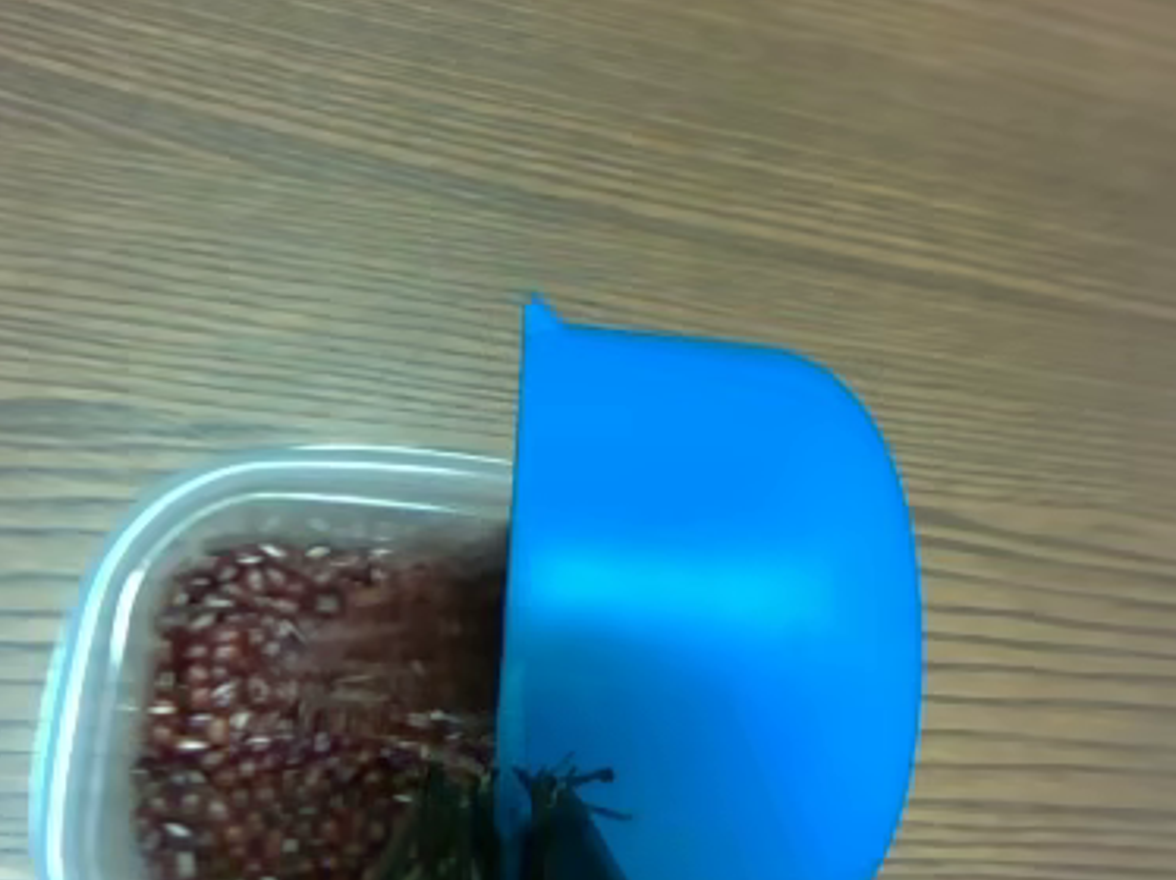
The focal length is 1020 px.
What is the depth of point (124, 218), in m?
0.294
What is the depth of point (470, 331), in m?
0.309
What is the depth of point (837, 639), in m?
0.100
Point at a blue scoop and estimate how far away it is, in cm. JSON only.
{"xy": [715, 598], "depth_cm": 10.0}
